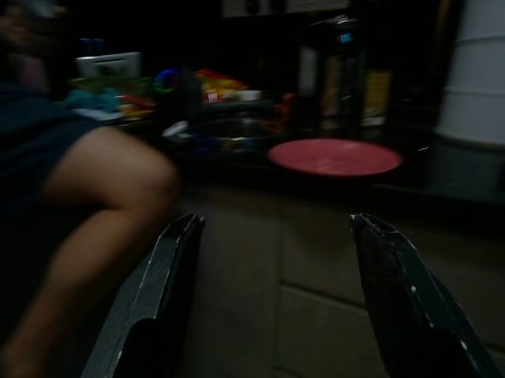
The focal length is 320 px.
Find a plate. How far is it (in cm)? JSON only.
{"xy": [379, 161], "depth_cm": 53.8}
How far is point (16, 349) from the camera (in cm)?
49.8
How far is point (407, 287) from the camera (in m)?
0.072
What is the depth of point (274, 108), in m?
0.822
